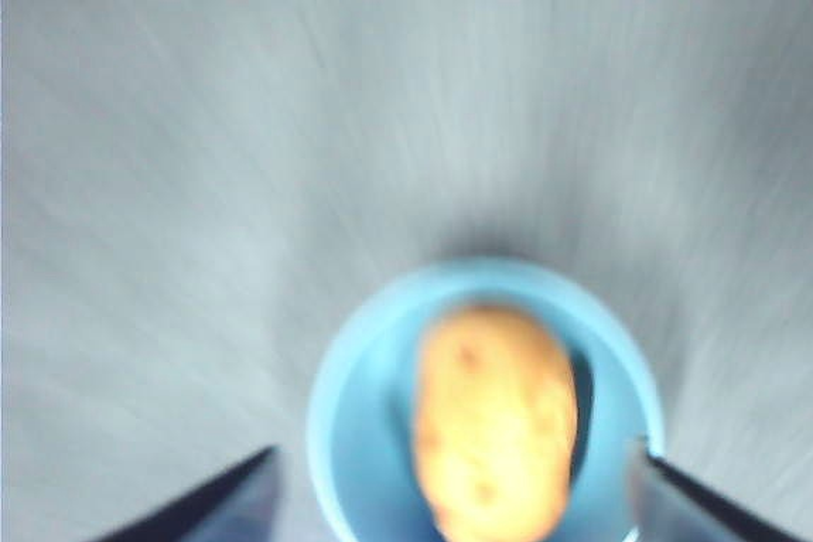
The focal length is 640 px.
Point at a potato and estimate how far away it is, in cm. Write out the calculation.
Location: (495, 428)
Opposite edges: (413, 433), (574, 433)
Size in the image = 574 - 413 = 161 px
True size ≈ 5.9 cm
Distance = focal length · true size / size in the image = 640 · 5.9 / 161 = 23.5 cm
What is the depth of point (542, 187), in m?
0.27
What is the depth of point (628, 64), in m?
0.26
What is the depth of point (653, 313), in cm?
27.3
